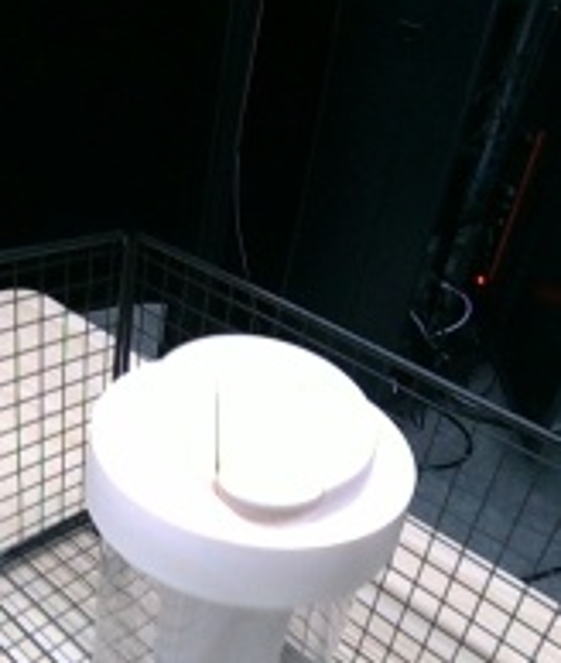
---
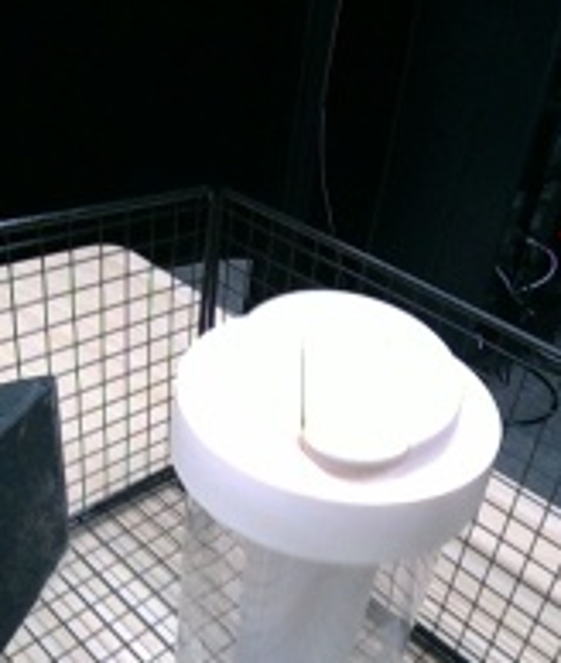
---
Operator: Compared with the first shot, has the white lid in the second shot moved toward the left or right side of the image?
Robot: right
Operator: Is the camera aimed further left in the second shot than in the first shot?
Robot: yes
